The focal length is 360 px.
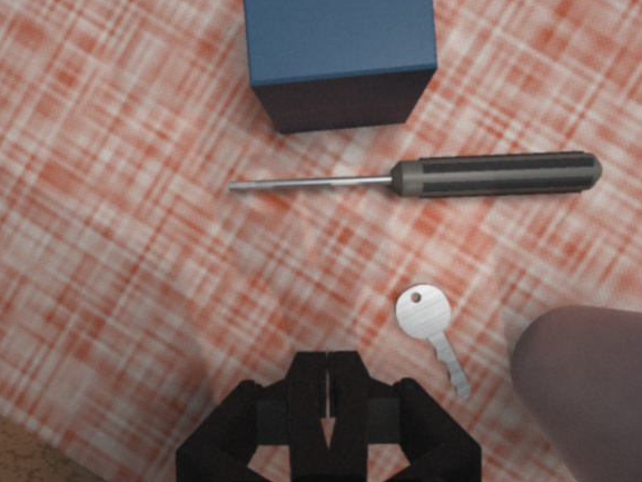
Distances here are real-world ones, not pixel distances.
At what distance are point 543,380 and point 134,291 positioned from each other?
0.477 feet

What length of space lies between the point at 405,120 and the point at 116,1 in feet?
0.395

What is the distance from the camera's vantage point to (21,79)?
140 mm

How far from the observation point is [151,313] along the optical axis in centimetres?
14.0

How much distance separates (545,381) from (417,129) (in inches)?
3.64

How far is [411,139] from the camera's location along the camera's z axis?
0.132 m

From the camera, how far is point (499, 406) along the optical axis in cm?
13.3

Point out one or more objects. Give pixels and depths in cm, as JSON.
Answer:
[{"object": "key", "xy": [431, 326], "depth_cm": 13.0}, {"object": "cube", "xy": [338, 45], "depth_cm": 8.6}, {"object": "screwdriver", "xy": [466, 176], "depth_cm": 11.8}]

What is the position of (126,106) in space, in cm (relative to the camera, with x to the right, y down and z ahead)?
(-7.5, -5.2, 13.8)

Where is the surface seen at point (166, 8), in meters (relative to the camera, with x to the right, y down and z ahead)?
(-0.059, -0.089, 0.136)

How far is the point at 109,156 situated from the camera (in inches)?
5.47

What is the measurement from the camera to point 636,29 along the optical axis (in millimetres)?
126

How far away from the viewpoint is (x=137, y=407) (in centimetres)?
14.1

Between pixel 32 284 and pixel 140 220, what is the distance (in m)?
0.050

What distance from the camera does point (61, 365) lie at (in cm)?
14.3
